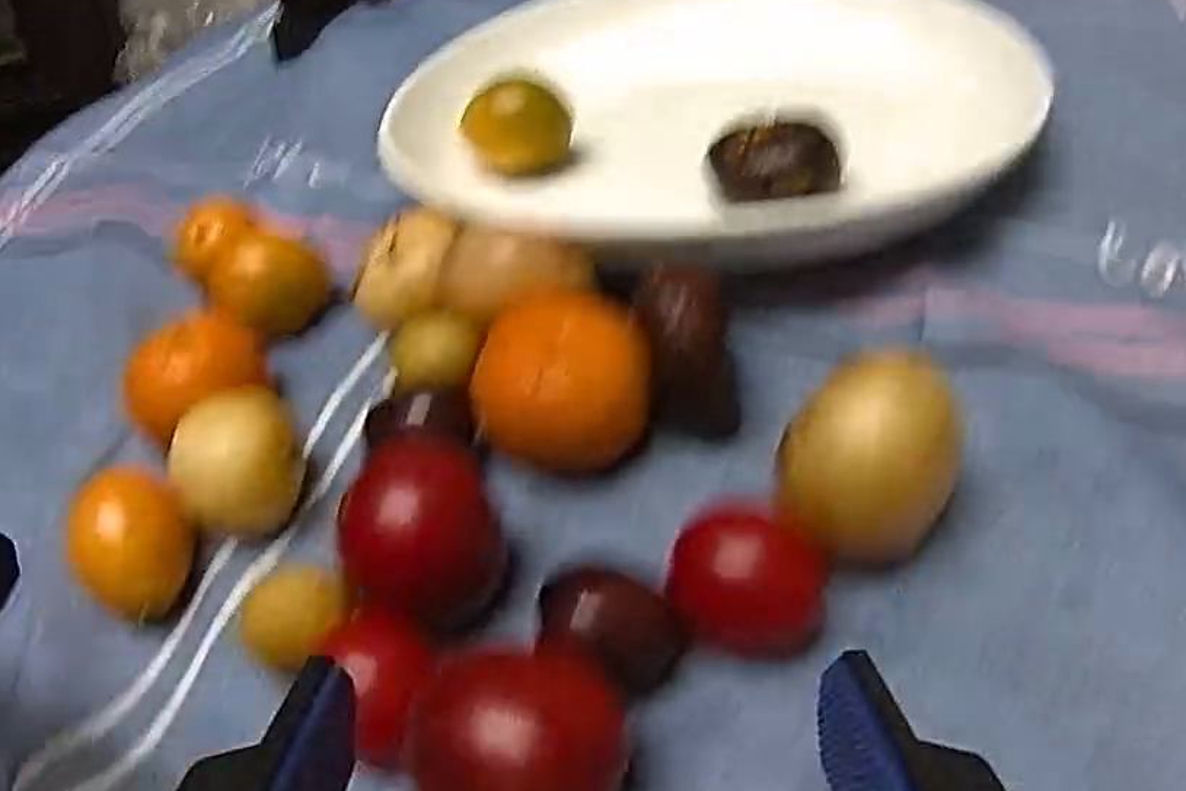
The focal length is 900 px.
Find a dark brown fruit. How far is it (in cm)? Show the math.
Location: (608, 618)
Endpoints: (545, 586), (678, 661)
Size in pixels = sqrt((678 - 545)**2 + (661 - 586)**2) = 153 px
Real size ~ 3.0 cm
Distance from the camera = focal length * real size / size in pixels = 900 * 3.0 / 153 = 17.6 cm
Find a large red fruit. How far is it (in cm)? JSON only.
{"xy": [519, 742], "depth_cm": 13.8}
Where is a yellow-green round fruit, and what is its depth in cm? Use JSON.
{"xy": [519, 124], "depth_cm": 29.8}
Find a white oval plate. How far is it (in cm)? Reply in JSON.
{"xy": [933, 92], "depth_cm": 32.2}
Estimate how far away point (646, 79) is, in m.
0.377
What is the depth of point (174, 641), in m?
0.209
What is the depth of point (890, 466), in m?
0.168
